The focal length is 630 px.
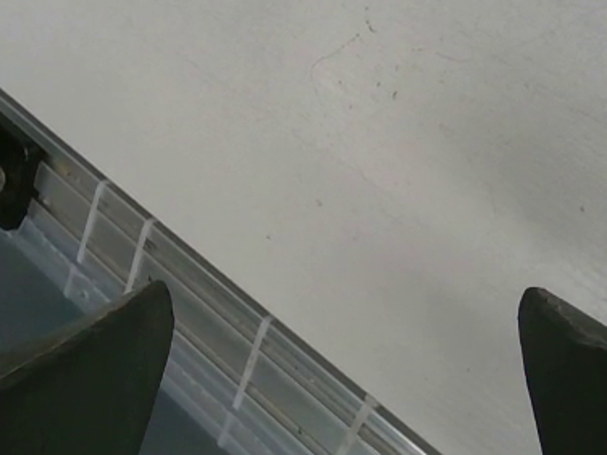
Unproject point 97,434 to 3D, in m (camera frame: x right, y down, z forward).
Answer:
(-0.036, 0.037, 0.115)

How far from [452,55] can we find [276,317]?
0.163 meters

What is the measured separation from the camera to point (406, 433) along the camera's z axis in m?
0.305

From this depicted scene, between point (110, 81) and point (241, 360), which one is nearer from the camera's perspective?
point (241, 360)

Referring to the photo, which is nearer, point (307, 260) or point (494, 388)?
point (494, 388)

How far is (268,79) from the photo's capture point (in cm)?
32.3

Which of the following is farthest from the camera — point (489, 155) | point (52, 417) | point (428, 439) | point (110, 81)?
point (110, 81)

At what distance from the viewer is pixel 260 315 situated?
0.349 meters

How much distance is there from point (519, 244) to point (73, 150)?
295mm

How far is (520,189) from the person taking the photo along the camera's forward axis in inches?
10.03

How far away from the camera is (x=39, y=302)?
469 millimetres

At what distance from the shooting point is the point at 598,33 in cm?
22.9

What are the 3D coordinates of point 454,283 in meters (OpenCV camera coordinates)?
(0.068, 0.025, 0.278)

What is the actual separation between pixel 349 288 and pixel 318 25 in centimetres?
12.7

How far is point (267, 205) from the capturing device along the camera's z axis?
0.334 m

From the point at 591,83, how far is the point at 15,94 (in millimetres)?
374

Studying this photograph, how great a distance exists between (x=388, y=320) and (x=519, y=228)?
79 millimetres

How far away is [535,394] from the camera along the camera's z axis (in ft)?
0.435

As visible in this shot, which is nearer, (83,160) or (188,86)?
(188,86)

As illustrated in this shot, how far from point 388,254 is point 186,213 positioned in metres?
0.130

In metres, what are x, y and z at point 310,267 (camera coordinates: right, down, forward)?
(0.004, 0.020, 0.324)

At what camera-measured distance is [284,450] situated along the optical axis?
353mm

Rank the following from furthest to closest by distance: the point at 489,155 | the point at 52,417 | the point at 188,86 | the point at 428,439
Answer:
the point at 188,86, the point at 428,439, the point at 489,155, the point at 52,417
